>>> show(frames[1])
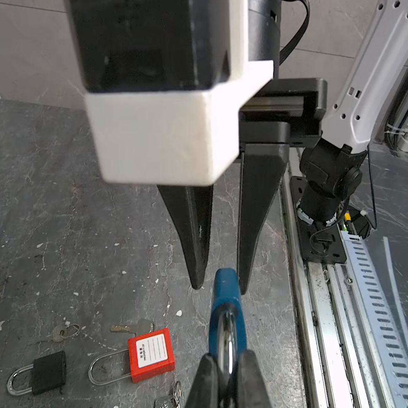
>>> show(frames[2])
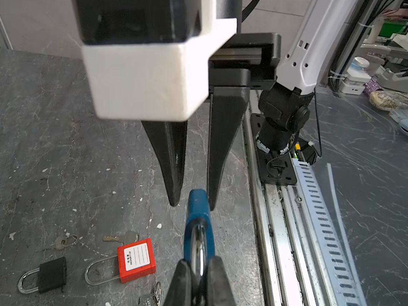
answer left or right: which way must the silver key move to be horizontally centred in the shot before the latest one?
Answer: right
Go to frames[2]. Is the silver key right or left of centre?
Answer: left
